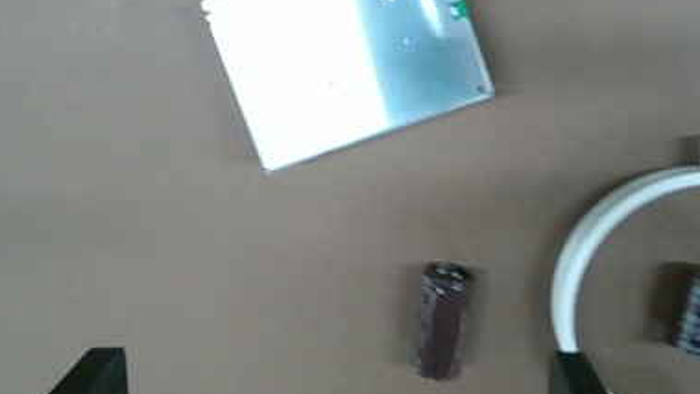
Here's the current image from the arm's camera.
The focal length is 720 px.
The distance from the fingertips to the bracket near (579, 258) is 26.6 cm.
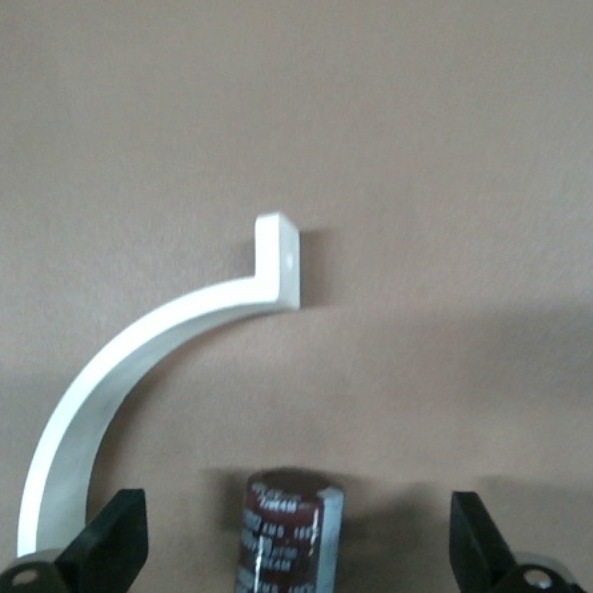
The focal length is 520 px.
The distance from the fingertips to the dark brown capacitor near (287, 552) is 2.4 cm.
